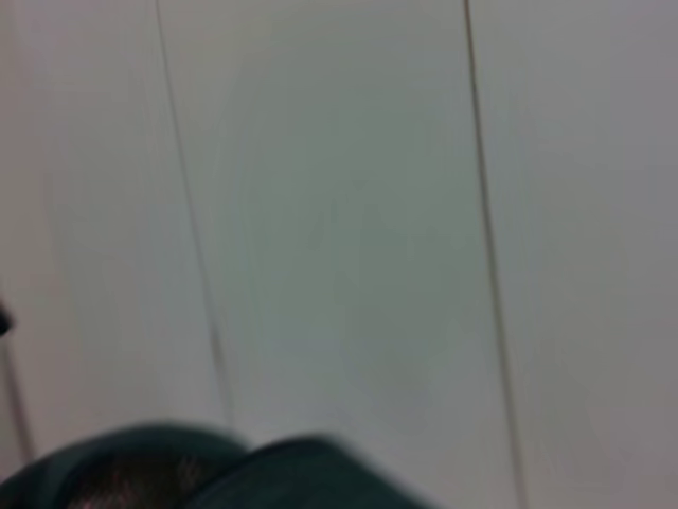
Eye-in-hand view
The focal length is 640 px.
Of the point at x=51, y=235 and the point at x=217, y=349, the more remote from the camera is the point at x=51, y=235.
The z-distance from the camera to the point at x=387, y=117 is 51.2 cm.
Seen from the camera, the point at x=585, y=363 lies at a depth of 43.6 cm.
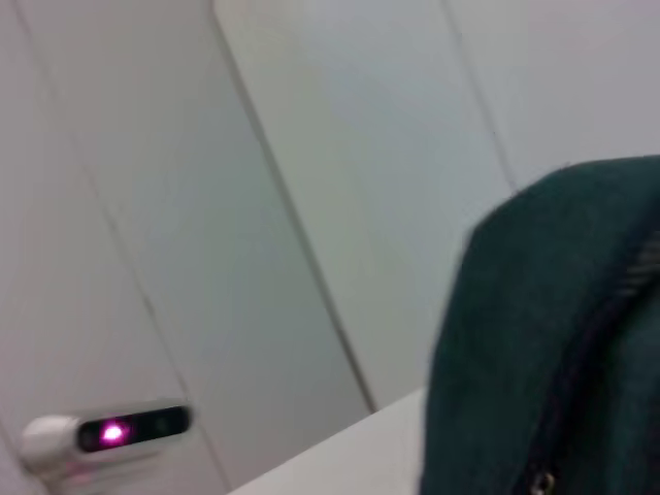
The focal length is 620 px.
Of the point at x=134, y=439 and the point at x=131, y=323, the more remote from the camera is the point at x=131, y=323.
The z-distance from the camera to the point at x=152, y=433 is 34.2 cm.
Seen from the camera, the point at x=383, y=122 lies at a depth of 86.1 cm.
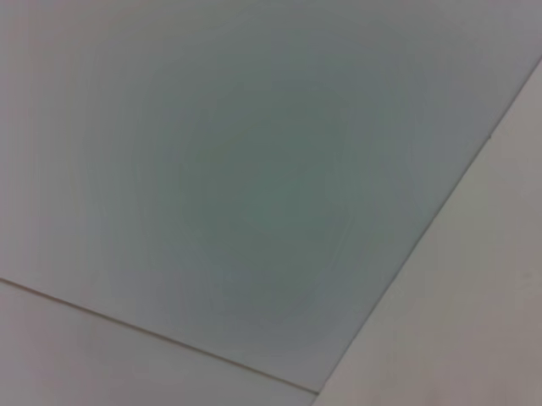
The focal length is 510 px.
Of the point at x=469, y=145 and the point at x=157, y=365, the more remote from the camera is the point at x=157, y=365.
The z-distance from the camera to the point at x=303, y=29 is 37.1 cm.
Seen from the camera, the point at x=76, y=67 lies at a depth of 38.6 cm.
